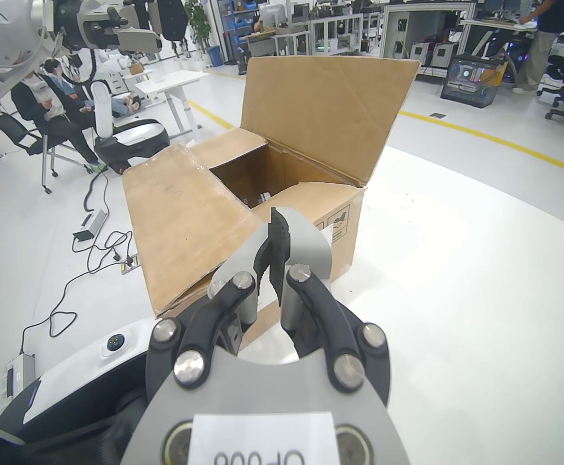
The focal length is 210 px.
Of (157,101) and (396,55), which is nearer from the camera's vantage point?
(396,55)

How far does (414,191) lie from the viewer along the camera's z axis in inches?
17.51

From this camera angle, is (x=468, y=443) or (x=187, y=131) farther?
(x=187, y=131)

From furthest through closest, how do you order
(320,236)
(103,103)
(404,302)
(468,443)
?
(103,103) > (404,302) > (468,443) > (320,236)

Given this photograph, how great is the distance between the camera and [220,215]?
219 millimetres

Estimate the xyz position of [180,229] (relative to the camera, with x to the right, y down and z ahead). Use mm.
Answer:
(-95, -1, 219)

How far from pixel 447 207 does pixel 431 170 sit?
12.9cm

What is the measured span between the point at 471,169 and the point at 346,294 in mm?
1849

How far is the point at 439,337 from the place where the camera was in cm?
26.2

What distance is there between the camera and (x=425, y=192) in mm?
438

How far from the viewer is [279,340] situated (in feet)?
0.96

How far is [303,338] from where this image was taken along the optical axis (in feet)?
0.28

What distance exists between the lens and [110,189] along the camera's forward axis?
1987 millimetres

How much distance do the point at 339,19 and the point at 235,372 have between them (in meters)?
6.06

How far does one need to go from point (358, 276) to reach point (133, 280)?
128.7 cm

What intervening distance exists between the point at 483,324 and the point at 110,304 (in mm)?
1461

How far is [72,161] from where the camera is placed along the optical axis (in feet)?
7.38

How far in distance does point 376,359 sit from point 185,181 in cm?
27.9

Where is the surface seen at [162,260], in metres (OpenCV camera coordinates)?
(-0.103, 0.028, 0.198)

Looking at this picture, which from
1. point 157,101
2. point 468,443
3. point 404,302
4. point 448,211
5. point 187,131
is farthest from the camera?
point 157,101

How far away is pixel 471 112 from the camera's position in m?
2.01

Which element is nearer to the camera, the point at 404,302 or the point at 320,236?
the point at 320,236

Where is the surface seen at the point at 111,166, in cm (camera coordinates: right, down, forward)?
(-163.9, -65.1, 210.3)
